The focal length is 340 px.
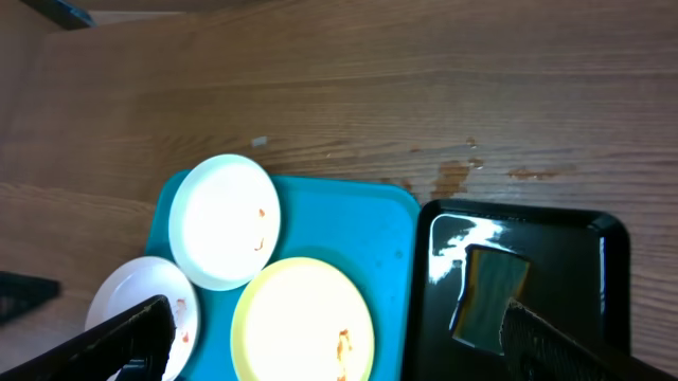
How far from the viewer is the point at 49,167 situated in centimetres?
69.7

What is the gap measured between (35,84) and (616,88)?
3.628 ft

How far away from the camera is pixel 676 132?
13.36 inches

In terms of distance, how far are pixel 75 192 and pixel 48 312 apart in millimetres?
217

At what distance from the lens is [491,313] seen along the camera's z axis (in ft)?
1.094

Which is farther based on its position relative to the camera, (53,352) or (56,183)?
(56,183)

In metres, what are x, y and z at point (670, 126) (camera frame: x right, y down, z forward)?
(0.336, -0.063, 0.342)

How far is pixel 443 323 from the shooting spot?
0.366m

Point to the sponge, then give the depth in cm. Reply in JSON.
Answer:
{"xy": [486, 296], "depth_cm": 33.8}

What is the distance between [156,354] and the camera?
0.087 metres

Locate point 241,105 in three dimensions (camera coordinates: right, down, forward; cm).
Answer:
(-15.3, -13.5, 55.5)

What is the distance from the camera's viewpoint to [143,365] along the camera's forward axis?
0.271 feet

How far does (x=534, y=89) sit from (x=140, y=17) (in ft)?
2.533

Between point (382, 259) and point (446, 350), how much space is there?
116mm

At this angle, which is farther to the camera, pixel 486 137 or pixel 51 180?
pixel 51 180

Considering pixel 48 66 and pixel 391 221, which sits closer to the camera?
pixel 391 221

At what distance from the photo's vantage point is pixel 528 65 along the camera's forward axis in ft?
1.340

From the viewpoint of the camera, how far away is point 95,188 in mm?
630
